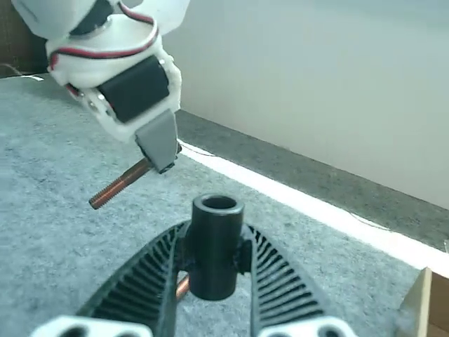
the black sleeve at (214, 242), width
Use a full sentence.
The width across the black sleeve at (214, 242) works out to 0.8 inches.
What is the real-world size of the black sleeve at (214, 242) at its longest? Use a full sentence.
Measured along its longest side, the black sleeve at (214, 242) is about 1.6 inches.
